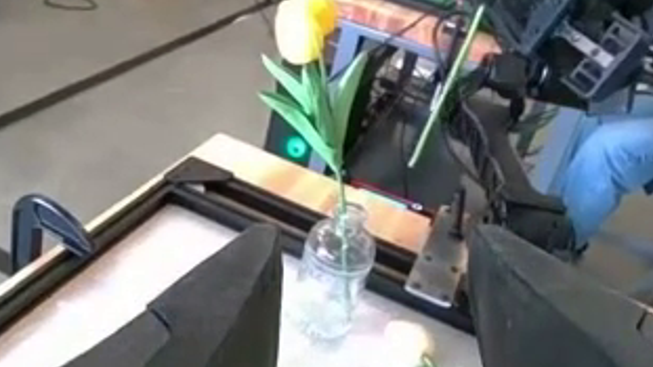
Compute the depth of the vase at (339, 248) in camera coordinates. 24.4 inches
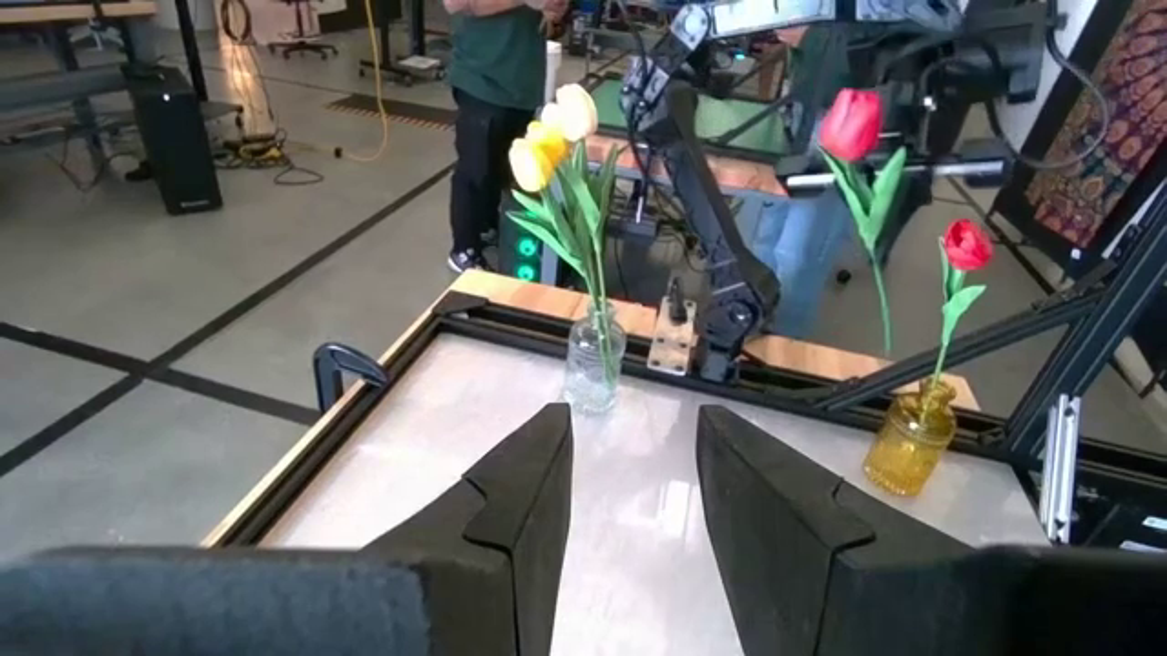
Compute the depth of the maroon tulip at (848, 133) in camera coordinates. 18.7 inches
